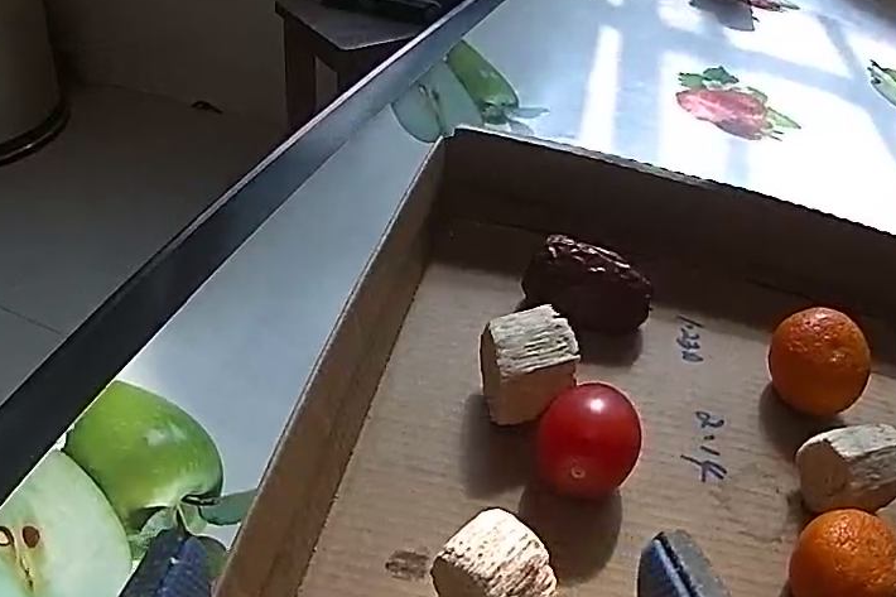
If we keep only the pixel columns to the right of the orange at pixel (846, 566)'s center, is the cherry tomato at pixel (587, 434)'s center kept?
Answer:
No
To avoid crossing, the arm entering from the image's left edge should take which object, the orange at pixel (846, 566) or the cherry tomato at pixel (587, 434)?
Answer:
The cherry tomato
